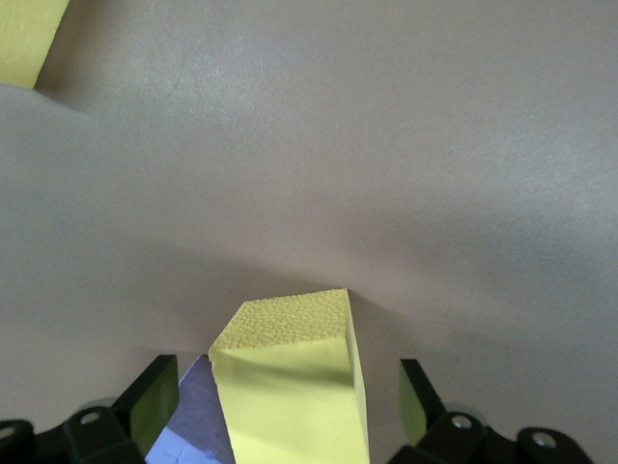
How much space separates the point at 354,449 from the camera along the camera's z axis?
0.158 metres

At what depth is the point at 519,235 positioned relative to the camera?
0.631 feet

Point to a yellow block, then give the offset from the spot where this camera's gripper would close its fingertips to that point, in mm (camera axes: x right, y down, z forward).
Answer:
(289,388), offset (1, 0, -10)

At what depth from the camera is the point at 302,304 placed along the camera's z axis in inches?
7.63

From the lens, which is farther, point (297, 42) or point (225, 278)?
point (225, 278)

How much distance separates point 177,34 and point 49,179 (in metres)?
0.110

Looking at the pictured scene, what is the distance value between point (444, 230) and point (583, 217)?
6.9 cm

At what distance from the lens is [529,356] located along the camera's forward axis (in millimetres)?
205

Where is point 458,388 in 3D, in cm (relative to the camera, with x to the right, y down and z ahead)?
(8.4, 8.7, 21.3)

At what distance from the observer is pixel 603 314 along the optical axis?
0.645 ft

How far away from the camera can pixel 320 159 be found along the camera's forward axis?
0.638ft

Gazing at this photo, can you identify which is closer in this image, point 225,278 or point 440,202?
point 440,202

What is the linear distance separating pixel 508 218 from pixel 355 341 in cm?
10.5

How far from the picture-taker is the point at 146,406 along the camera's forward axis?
12.3 centimetres

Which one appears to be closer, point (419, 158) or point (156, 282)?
point (419, 158)

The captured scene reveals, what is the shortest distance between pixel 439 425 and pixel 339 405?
5.8cm

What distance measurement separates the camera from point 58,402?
244mm

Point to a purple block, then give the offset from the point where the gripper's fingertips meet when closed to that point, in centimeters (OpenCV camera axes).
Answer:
(194,425), offset (-4.5, 2.8, 1.2)

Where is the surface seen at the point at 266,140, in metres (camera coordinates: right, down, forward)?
(-0.024, -0.050, 0.195)
